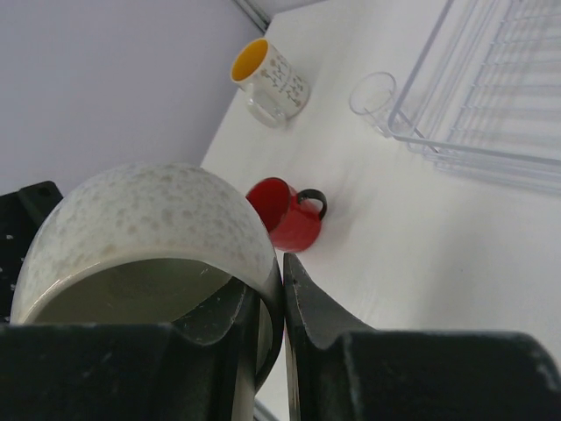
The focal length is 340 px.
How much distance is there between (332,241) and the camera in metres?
0.475

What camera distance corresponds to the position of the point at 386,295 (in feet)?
1.314

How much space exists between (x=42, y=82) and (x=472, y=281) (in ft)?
2.397

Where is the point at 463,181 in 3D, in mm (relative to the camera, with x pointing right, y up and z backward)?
(211, 37, -393)

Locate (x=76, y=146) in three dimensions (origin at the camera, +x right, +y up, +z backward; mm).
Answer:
(-392, 128, -655)

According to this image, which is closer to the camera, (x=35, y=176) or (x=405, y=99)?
(x=405, y=99)

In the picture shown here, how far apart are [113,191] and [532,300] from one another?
36.1 cm

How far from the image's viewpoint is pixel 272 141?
25.34 inches

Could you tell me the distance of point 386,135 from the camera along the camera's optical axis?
479 millimetres

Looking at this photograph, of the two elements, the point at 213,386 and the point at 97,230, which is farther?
the point at 97,230

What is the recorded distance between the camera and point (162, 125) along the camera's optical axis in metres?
0.759

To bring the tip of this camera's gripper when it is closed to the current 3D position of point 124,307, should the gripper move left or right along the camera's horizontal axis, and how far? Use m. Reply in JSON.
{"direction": "left", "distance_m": 0.068}

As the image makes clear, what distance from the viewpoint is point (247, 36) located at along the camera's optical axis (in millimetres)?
848

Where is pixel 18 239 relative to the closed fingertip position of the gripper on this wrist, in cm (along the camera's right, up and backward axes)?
(-17.3, 0.2, -8.0)

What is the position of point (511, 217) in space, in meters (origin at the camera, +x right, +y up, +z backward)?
(0.236, -0.005, -0.348)

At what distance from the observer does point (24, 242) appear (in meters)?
0.230

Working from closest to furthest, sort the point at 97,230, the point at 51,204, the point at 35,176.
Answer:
1. the point at 97,230
2. the point at 51,204
3. the point at 35,176

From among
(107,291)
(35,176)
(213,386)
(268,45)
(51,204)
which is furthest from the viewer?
(35,176)

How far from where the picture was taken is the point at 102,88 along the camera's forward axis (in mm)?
663

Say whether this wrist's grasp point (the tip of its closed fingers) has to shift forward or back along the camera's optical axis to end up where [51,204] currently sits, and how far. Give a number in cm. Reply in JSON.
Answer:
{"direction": "forward", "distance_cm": 9.1}

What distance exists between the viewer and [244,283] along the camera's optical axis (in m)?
0.105

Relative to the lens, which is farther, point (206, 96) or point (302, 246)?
point (206, 96)

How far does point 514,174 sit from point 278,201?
28.7 centimetres

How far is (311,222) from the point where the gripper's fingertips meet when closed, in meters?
0.326

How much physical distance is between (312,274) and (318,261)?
0.020m

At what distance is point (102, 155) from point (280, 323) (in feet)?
2.253

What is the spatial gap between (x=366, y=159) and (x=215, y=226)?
0.413 m
